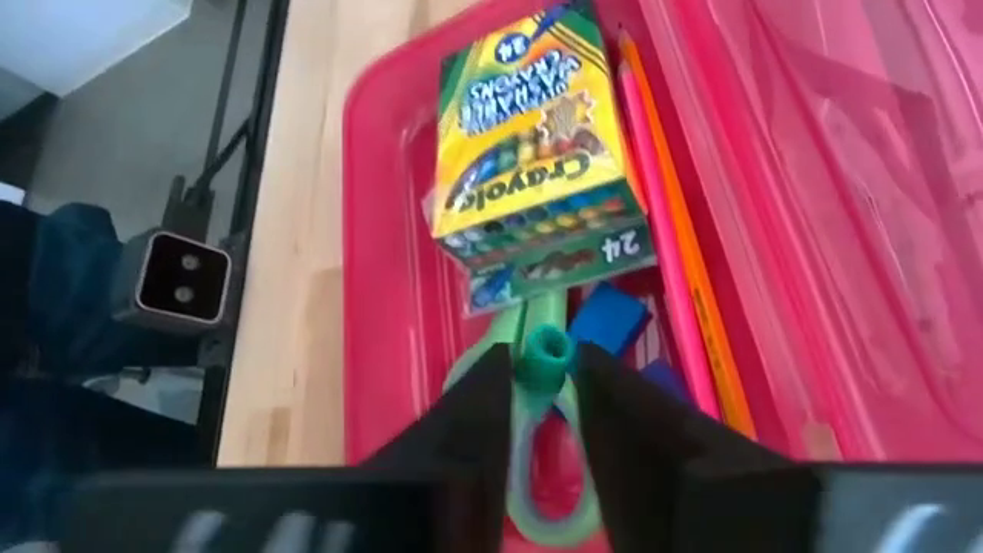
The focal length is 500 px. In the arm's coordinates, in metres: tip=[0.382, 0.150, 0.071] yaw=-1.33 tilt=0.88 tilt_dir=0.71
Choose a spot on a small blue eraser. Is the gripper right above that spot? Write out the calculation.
Small blue eraser: pixel (610, 321)
Spot straight below the gripper: (634, 403)
Offset right in the image ≈ -0.004 m
Offset up in the image ≈ 0.027 m
Image right, in the arm's axes = (cos(yaw), sin(yaw)) = (cos(-1.33), sin(-1.33)) = (0.238, -0.971)
Image up, in the arm's axes = (-sin(yaw), cos(yaw)) = (0.971, 0.238)
Move = offset right × image right + offset up × image up = -0.004 × (0.238, -0.971) + 0.027 × (0.971, 0.238) = (0.025, 0.010) m
Goal = tip + move = (0.382, 0.150) + (0.025, 0.010) = (0.407, 0.160) m
Distance to move = √(0.025² + 0.010²) = 0.027 m
Lined up (within 0.02 m)? 0.027 ≥ 0.02, so no
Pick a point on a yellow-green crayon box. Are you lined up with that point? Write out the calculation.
Yellow-green crayon box: pixel (529, 146)
Spot straight below the gripper: (634, 403)
Offset right in the image ≈ -0.019 m
Offset up in the image ≈ 0.085 m
Image right, in the arm's axes = (cos(yaw), sin(yaw)) = (cos(-1.33), sin(-1.33)) = (0.238, -0.971)
Image up, in the arm's axes = (-sin(yaw), cos(yaw)) = (0.971, 0.238)
Move = offset right × image right + offset up × image up = -0.019 × (0.238, -0.971) + 0.085 × (0.971, 0.238) = (0.078, 0.039) m
Goal = tip + move = (0.382, 0.150) + (0.078, 0.039) = (0.460, 0.189) m
Distance to move = √(0.078² + 0.039²) = 0.087 m
Lined up (within 0.02 m)? 0.087 ≥ 0.02, so no
